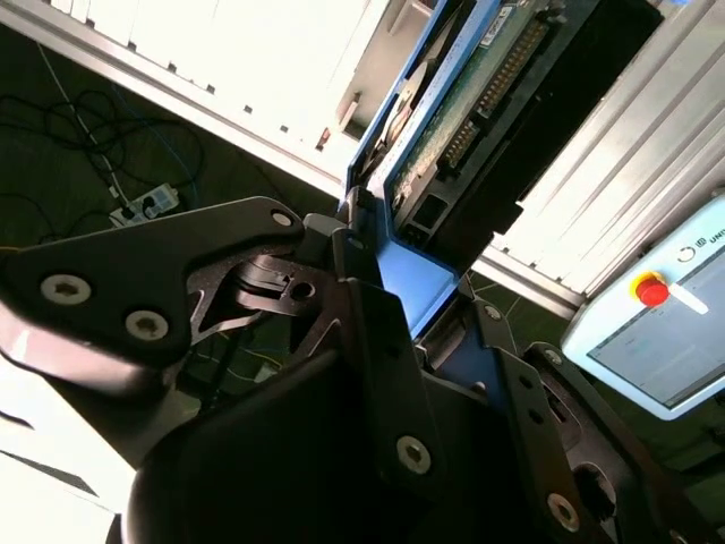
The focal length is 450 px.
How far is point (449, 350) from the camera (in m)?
0.13
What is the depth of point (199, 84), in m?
0.43
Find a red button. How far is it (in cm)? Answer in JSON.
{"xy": [653, 291], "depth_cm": 47.0}
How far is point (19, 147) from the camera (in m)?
1.32
